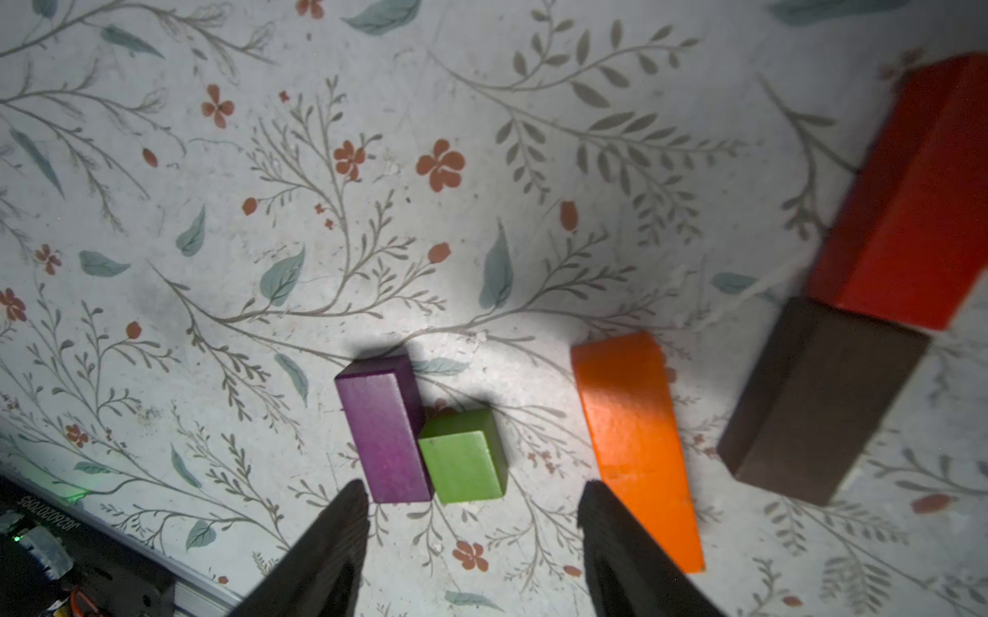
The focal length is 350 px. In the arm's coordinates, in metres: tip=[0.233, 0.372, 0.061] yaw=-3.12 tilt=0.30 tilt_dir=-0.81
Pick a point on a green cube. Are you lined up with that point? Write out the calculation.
Green cube: pixel (461, 446)
Where the gripper would land: (507, 402)
Offset right in the image ≈ -0.016 m
Offset up in the image ≈ -0.013 m
Image right, in the arm's axes = (cos(yaw), sin(yaw)) = (cos(-3.12), sin(-3.12)) = (-1.000, -0.022)
Image up, in the arm's axes = (-sin(yaw), cos(yaw)) = (0.022, -1.000)
Move = offset right · image right + offset up · image up = -0.016 · (-1.000, -0.022) + (-0.013) · (0.022, -1.000) = (0.016, 0.013) m
Goal = tip + move = (0.233, 0.372) + (0.016, 0.013) = (0.249, 0.385) m
Length of the move = √(0.016² + 0.013²) = 0.021 m
Lined up (within 0.02 m)? 0.021 ≥ 0.02, so no
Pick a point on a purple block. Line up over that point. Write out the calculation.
Purple block: pixel (375, 384)
Where the gripper would land: (507, 402)
Offset right in the image ≈ -0.051 m
Offset up in the image ≈ 0.009 m
Image right, in the arm's axes = (cos(yaw), sin(yaw)) = (cos(-3.12), sin(-3.12)) = (-1.000, -0.022)
Image up, in the arm's axes = (-sin(yaw), cos(yaw)) = (0.022, -1.000)
Move = offset right · image right + offset up · image up = -0.051 · (-1.000, -0.022) + 0.009 · (0.022, -1.000) = (0.051, -0.008) m
Goal = tip + move = (0.233, 0.372) + (0.051, -0.008) = (0.284, 0.364) m
Length of the move = √(0.051² + (-0.008)²) = 0.052 m
Lined up before the move (within 0.02 m)? 0.052 ≥ 0.02, so no
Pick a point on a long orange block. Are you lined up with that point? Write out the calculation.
Long orange block: pixel (619, 367)
Where the gripper would land: (507, 402)
Offset right in the image ≈ 0.039 m
Offset up in the image ≈ 0.024 m
Image right, in the arm's axes = (cos(yaw), sin(yaw)) = (cos(-3.12), sin(-3.12)) = (-1.000, -0.022)
Image up, in the arm's axes = (-sin(yaw), cos(yaw)) = (0.022, -1.000)
Move = offset right · image right + offset up · image up = 0.039 · (-1.000, -0.022) + 0.024 · (0.022, -1.000) = (-0.038, -0.025) m
Goal = tip + move = (0.233, 0.372) + (-0.038, -0.025) = (0.195, 0.347) m
Length of the move = √((-0.038)² + (-0.025)²) = 0.045 m
Lined up (within 0.02 m)? 0.045 ≥ 0.02, so no
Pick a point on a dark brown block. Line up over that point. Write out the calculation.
Dark brown block: pixel (839, 361)
Where the gripper would land: (507, 402)
Offset right in the image ≈ 0.100 m
Offset up in the image ≈ 0.032 m
Image right, in the arm's axes = (cos(yaw), sin(yaw)) = (cos(-3.12), sin(-3.12)) = (-1.000, -0.022)
Image up, in the arm's axes = (-sin(yaw), cos(yaw)) = (0.022, -1.000)
Move = offset right · image right + offset up · image up = 0.100 · (-1.000, -0.022) + 0.032 · (0.022, -1.000) = (-0.099, -0.034) m
Goal = tip + move = (0.233, 0.372) + (-0.099, -0.034) = (0.134, 0.338) m
Length of the move = √((-0.099)² + (-0.034)²) = 0.105 m
Lined up before the move (within 0.02 m)? 0.105 ≥ 0.02, so no
